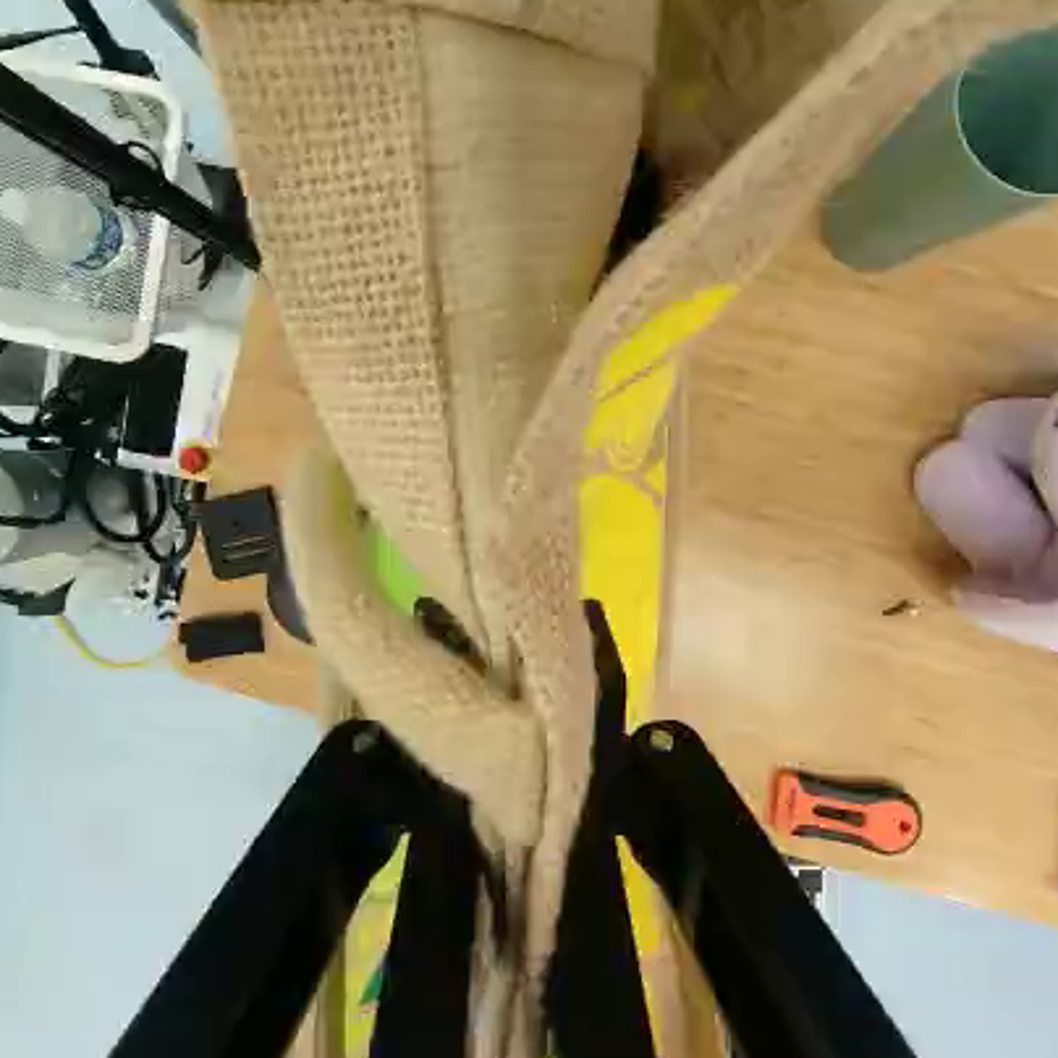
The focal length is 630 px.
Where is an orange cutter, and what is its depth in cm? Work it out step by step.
Pixel: (878, 815)
Edges: (775, 797), (921, 826)
Span in the image = √((921 − 775)² + (826 − 797)²) = 149 px
Real span ≈ 10.9 cm
Distance from the camera = focal length × real span ÷ span in the image = 630 × 10.9 ÷ 149 = 46.1 cm
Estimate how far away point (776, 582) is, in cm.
48.2
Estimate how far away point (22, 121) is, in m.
0.315
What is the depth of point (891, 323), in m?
0.466
